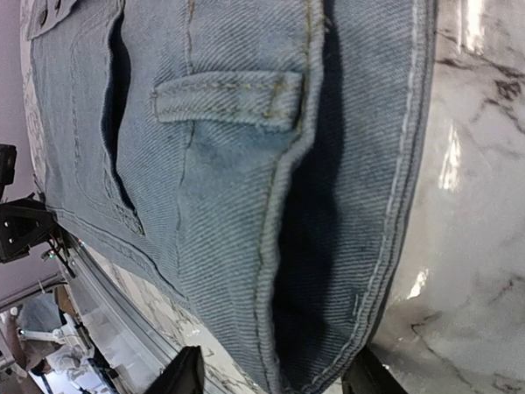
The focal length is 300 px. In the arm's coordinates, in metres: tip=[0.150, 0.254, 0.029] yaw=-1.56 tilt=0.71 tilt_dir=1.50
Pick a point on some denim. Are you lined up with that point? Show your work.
Denim: pixel (234, 142)
Where the gripper would land if lowered vertically: (302, 330)
Error right in the image ~ -0.008 m
Error up in the image ~ 0.071 m
Image right, in the arm's axes = (cos(yaw), sin(yaw)) = (cos(-1.56), sin(-1.56)) = (0.011, -1.000)
Image up, in the arm's axes = (-sin(yaw), cos(yaw)) = (1.000, 0.011)
Move = error right * image right + error up * image up = -0.008 * (0.011, -1.000) + 0.071 * (1.000, 0.011) = (0.071, 0.009) m
Goal = tip + move = (0.150, 0.254) + (0.071, 0.009) = (0.221, 0.263) m
Distance to move = sqrt(0.071**2 + 0.009**2) = 0.072 m
Lined up (within 0.02 m)? 0.072 >= 0.02, so no
